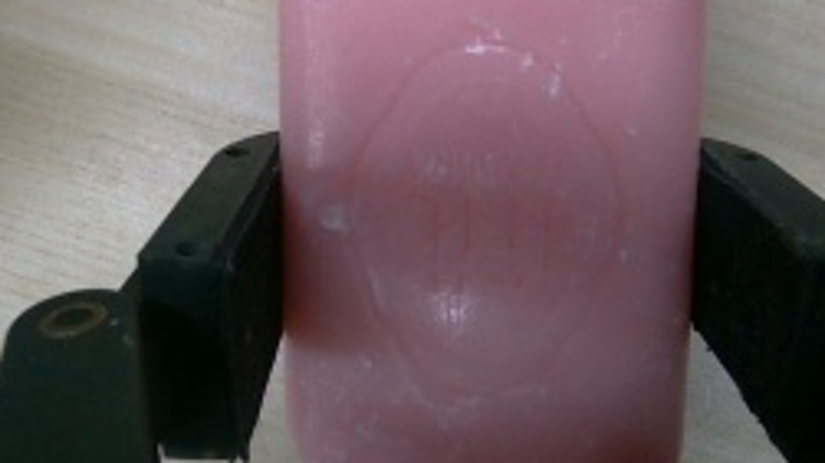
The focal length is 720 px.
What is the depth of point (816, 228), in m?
0.071
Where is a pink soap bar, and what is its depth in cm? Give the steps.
Pixel: (491, 18)
Edge pixels: (287, 200), (691, 200)
Apparent size = 691 - 287 = 404 px
Physical size ≈ 4.6 cm
Distance from the camera = focal length × physical size / apparent size = 720 × 4.6 / 404 = 8.2 cm
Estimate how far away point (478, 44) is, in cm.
7.7
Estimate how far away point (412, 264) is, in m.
0.080
